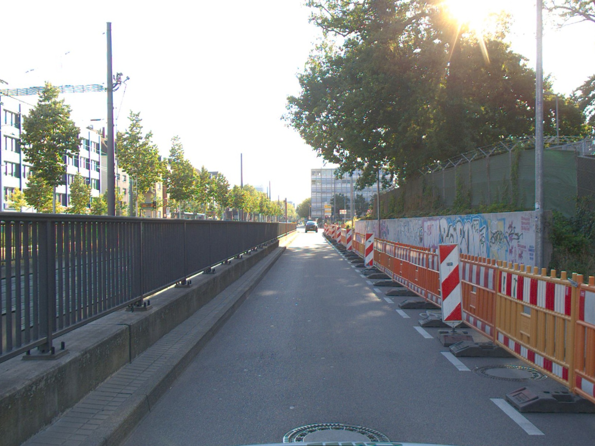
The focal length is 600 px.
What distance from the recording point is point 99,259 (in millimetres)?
5535

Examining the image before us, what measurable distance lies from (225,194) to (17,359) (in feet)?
189

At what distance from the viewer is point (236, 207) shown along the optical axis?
70892mm

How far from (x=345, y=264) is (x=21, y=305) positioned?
20.0 m

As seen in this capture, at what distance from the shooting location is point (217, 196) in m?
60.4

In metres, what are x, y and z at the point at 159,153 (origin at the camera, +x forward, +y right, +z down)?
(31.50, -7.17, -3.44)

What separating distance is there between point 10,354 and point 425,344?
5377mm

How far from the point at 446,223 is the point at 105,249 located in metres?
17.2

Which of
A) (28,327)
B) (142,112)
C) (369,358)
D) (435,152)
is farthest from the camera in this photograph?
(435,152)

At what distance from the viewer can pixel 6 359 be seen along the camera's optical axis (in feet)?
12.4

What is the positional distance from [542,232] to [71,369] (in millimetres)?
10189

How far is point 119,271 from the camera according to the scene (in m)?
6.19

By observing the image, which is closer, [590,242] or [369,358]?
[369,358]

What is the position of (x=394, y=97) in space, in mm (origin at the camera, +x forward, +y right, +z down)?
(35377, 5727, -7123)

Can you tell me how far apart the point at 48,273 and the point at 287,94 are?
43190mm

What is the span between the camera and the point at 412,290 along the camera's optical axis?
44.0 ft

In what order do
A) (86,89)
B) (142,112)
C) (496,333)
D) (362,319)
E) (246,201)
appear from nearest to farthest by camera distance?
(496,333), (362,319), (86,89), (142,112), (246,201)

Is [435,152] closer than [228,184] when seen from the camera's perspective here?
Yes

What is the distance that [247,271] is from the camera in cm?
1694

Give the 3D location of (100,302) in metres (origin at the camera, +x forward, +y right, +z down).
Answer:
(5.60, -1.80, 0.70)

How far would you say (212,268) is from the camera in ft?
39.7

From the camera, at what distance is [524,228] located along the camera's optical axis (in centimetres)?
1348

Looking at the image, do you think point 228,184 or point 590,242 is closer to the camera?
point 590,242
